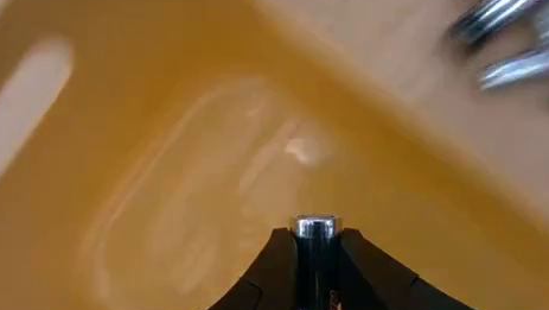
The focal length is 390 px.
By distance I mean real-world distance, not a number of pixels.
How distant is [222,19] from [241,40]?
12 mm

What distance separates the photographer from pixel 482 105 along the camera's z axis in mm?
146

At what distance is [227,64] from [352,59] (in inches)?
1.99

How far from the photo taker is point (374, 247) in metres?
0.09

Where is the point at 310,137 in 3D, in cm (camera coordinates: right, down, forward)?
(1.4, -0.7, 15.4)

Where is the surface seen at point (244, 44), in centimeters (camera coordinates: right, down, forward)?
(-1.2, -4.5, 16.0)

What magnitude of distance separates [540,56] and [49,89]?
0.654 feet

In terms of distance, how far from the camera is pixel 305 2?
0.520 feet

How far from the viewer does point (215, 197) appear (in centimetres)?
15.8

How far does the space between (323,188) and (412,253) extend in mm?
43

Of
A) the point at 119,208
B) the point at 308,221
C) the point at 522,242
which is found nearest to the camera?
the point at 308,221

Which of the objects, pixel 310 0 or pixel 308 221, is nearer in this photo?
pixel 308 221

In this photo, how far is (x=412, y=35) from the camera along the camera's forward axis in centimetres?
15.2

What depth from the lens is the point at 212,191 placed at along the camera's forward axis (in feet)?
0.52

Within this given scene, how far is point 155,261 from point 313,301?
0.09 metres

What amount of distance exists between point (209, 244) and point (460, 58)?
0.12 metres

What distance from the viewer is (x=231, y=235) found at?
6.12 inches

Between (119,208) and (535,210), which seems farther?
(119,208)

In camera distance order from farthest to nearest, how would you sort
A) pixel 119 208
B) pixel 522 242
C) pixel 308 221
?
1. pixel 119 208
2. pixel 522 242
3. pixel 308 221

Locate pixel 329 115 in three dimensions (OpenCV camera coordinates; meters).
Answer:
(0.022, -0.015, 0.153)

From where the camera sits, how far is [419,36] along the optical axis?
15.1cm

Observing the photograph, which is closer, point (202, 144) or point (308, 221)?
point (308, 221)

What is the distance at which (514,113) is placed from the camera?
0.14 meters
